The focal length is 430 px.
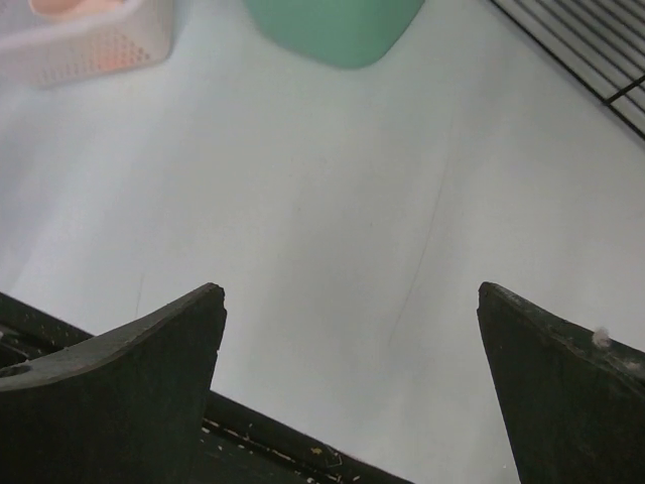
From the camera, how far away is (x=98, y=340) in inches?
3.92

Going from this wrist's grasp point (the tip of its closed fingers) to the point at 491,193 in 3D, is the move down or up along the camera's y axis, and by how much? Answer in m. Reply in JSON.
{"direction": "up", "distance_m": 0.063}

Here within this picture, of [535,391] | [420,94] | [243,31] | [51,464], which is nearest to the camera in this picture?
[51,464]

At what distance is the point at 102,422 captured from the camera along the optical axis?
8.0cm

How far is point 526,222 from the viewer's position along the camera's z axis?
0.375 meters

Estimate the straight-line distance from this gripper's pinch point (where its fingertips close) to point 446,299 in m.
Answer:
0.246

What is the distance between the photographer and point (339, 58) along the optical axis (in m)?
0.457

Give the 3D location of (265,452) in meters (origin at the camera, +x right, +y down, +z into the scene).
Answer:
(-0.048, 0.179, 0.371)

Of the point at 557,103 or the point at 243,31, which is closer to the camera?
the point at 557,103

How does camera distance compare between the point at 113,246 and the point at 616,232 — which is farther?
the point at 113,246

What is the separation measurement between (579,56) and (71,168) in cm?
56.2

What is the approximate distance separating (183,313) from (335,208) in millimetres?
316

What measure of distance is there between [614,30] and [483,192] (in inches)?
8.39

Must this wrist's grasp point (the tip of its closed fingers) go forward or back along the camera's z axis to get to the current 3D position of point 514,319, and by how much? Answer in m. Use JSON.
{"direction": "back", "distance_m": 0.035}

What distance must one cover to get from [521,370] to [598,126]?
0.373m

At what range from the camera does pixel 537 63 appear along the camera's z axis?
42.0 centimetres

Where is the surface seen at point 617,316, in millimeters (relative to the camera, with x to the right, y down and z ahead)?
(241, 60, 335)

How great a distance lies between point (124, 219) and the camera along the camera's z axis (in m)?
0.479

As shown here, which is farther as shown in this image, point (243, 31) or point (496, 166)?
point (243, 31)

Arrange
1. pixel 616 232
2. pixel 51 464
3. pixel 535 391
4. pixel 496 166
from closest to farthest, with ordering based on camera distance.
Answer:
pixel 51 464 < pixel 535 391 < pixel 616 232 < pixel 496 166

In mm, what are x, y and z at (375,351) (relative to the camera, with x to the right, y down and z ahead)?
(46, 95, 373)

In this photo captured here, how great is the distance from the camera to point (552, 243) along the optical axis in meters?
0.365

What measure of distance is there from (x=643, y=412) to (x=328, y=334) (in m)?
0.333

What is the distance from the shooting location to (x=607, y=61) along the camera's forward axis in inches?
15.70

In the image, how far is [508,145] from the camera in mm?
401

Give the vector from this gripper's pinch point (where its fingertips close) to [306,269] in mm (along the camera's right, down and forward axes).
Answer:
(-24, 8, 263)

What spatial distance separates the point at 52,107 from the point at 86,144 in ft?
0.276
